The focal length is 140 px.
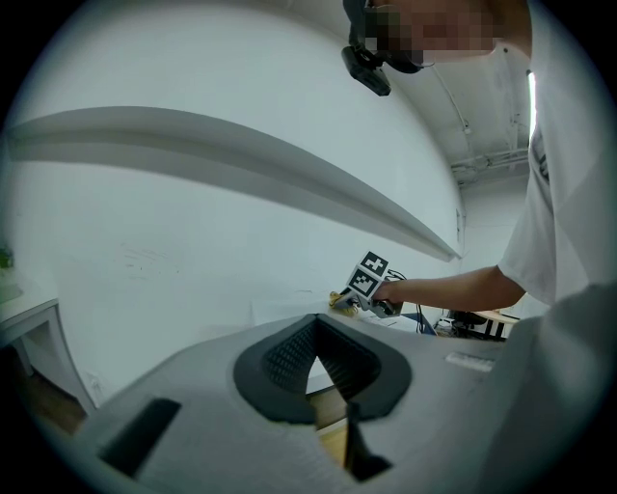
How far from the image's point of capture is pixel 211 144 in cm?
41.9

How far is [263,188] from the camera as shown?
54.2 centimetres

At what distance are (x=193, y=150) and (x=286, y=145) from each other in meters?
0.365

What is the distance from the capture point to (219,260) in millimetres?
464

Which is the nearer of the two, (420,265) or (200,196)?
(200,196)

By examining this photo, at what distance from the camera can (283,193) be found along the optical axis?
0.583 meters

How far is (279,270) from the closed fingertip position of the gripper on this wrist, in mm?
483

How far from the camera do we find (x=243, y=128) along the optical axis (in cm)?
35.2

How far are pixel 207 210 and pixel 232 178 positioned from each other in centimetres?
15.5

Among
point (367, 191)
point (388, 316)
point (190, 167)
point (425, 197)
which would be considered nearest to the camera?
point (388, 316)

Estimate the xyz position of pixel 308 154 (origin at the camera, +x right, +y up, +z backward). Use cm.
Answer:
(-0.9, 32.3, -46.6)

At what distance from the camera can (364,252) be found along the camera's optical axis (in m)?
0.818

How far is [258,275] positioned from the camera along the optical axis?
1.746 ft

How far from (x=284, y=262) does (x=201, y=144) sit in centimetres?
57.9

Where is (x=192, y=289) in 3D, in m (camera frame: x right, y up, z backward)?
(-0.412, -0.154, -0.414)

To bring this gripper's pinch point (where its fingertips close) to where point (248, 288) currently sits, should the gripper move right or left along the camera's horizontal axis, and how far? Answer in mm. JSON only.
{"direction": "left", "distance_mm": 243}

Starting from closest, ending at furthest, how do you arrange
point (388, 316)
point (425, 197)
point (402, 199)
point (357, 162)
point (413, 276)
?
point (388, 316)
point (357, 162)
point (402, 199)
point (425, 197)
point (413, 276)

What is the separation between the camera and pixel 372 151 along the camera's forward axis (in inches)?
24.51

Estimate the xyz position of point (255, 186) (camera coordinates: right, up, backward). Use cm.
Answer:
(-21.4, 23.3, -52.7)

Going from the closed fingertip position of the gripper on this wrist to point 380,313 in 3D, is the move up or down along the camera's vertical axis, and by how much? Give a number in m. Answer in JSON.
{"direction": "down", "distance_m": 0.113}

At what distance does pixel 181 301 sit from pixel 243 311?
9.00 inches

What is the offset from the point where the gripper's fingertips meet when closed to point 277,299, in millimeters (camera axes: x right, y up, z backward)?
(-145, -166, -455)

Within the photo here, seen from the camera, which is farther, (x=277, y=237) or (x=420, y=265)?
(x=420, y=265)

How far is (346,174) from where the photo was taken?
55.1 cm

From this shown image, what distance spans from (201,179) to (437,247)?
236.7 centimetres

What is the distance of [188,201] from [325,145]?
53.5 centimetres

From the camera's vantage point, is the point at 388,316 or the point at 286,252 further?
the point at 286,252
